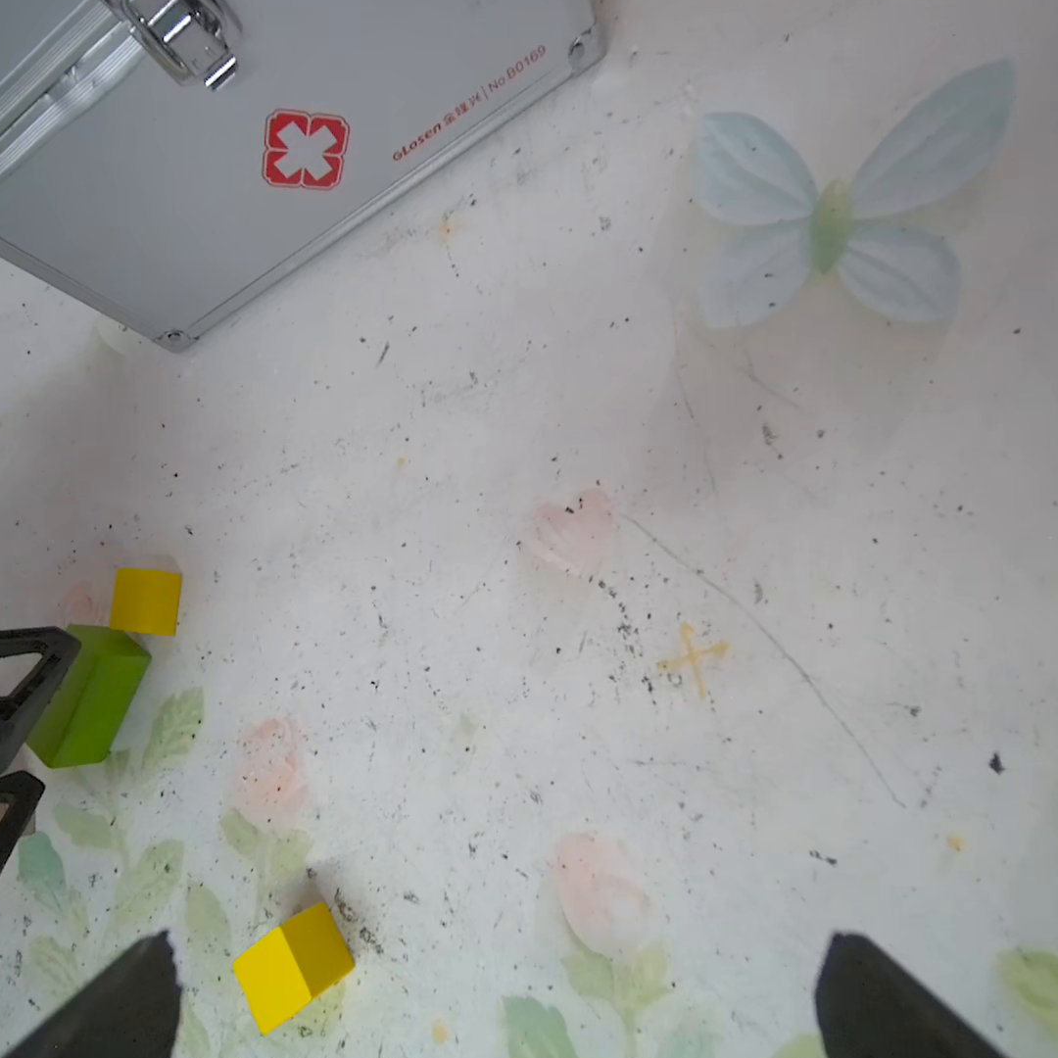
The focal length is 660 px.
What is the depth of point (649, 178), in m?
0.266
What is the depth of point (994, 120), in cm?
22.3
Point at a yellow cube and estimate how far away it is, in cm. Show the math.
Position in the image: (298, 961)
Opposite edges: (269, 934), (314, 999)
Size in pixels = √((314 - 269)² + (999 - 934)²) = 79 px
True size ≈ 2.9 cm
Depth = focal length · true size / size in pixels = 660 · 2.9 / 79 = 24.2 cm
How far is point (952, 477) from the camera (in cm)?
21.8
